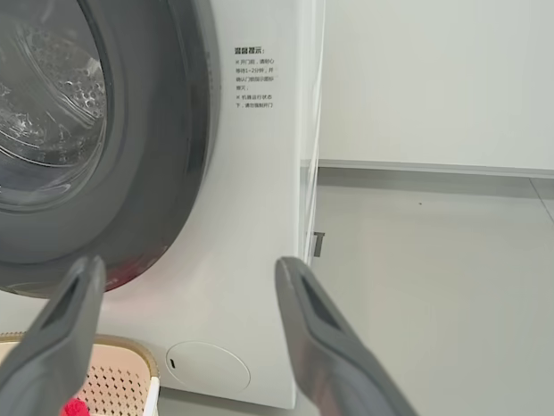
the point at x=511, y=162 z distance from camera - 993 millimeters
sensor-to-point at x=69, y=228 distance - 390 millimeters
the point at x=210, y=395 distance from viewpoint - 559 millimeters
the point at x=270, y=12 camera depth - 300 millimeters
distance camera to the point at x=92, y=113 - 397 millimeters
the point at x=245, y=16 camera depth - 301 millimeters
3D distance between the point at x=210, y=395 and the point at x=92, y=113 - 383 millimeters
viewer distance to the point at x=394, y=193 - 1050 millimeters
